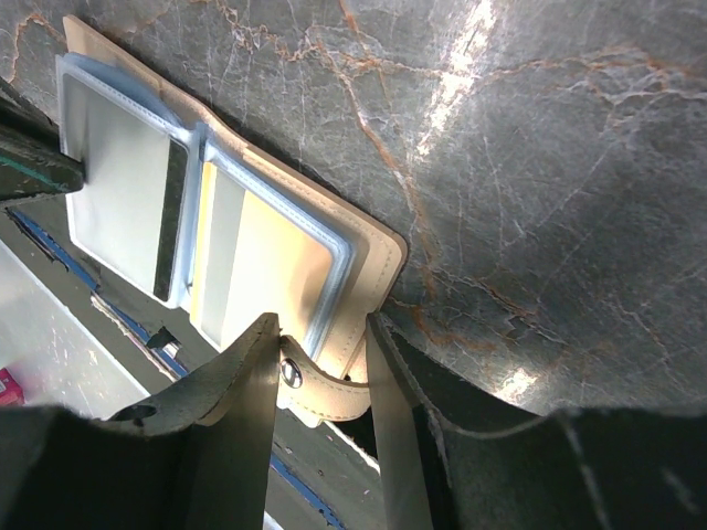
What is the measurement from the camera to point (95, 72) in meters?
0.169

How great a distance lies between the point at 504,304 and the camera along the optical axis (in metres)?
0.123

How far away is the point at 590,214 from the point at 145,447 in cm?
9.4

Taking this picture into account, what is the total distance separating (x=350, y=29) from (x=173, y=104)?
0.243 ft

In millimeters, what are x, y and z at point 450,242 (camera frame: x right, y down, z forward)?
(25, -6, 124)

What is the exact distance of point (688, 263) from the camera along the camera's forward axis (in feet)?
0.311

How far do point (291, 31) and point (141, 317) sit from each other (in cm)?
19.1

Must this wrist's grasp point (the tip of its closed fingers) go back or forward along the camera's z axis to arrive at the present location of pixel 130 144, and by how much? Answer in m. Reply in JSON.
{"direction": "forward", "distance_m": 0.020}

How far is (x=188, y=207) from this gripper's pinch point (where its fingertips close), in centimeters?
6.6

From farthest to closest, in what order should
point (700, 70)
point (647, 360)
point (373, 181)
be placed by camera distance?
1. point (373, 181)
2. point (647, 360)
3. point (700, 70)

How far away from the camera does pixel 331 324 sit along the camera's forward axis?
0.154 m

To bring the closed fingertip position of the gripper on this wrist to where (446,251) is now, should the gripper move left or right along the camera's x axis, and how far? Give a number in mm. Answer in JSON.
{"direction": "right", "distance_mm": 33}

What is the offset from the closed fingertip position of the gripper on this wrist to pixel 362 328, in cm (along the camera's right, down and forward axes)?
(1.2, 0.2, 0.1)

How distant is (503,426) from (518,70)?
0.226 ft

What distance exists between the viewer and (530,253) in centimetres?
11.2

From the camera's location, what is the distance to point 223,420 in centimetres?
6.8

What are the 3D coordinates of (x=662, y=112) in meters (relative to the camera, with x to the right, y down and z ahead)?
(0.054, -0.027, 0.087)

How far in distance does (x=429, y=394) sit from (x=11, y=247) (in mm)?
368

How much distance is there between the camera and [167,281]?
195 millimetres

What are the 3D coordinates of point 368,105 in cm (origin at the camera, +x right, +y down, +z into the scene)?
(0.4, -4.0, 12.0)

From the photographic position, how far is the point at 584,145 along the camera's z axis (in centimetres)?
9.6

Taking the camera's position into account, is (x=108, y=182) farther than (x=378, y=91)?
Yes

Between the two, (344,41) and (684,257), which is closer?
(684,257)

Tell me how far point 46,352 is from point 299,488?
0.317 metres

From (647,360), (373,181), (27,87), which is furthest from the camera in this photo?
(27,87)

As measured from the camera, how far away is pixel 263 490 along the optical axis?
0.342 feet
